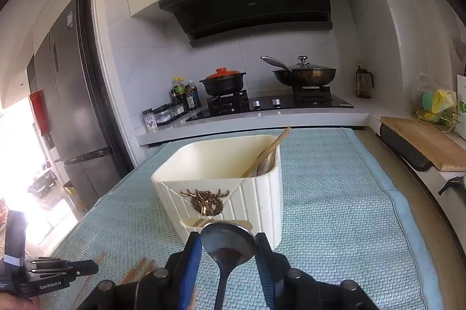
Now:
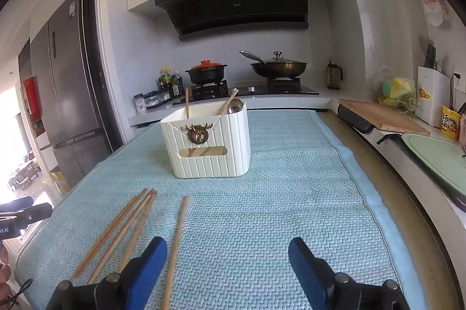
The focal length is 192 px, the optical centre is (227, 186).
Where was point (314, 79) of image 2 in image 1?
[342, 86]
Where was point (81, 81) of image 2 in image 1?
[85, 97]
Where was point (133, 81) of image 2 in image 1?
[142, 95]
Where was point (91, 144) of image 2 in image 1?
[100, 163]
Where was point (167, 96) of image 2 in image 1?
[181, 109]
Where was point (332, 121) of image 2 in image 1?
[374, 145]
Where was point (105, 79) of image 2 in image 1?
[108, 95]
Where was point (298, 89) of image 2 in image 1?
[329, 100]
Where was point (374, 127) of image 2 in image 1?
[432, 165]
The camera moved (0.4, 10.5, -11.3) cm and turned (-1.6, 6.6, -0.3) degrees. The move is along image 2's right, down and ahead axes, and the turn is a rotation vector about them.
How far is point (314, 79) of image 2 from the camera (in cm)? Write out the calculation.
In image 1: (342, 86)
Lens distortion: too large to triangulate
Depth ≈ 108.2 cm
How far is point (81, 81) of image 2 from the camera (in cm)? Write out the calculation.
In image 1: (85, 97)
Lens distortion: too large to triangulate
Depth ≈ 73.5 cm
